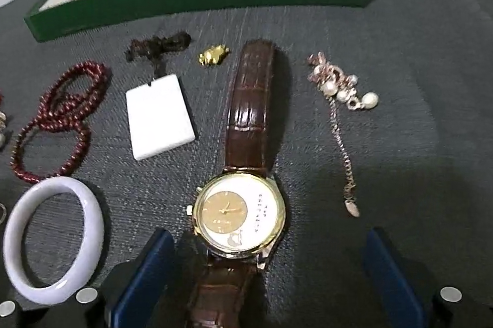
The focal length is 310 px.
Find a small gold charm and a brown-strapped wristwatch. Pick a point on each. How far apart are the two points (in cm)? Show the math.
Small gold charm: pixel (213, 56), depth ≈ 19.0 cm
Brown-strapped wristwatch: pixel (238, 213), depth ≈ 12.6 cm
Gap across the image ≈ 9.1 cm
Depth gap = 19.0 - 12.6 = 6.4 cm
Distance = √(gap across the image² + depth gap²) = √(9.1² + 6.4²) = 11.1 cm
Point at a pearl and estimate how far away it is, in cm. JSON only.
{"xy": [371, 98], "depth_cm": 16.2}
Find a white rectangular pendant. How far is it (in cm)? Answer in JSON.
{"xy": [160, 126], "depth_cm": 15.9}
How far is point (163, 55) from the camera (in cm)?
20.0
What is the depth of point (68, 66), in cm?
20.9
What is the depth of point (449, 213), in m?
0.129
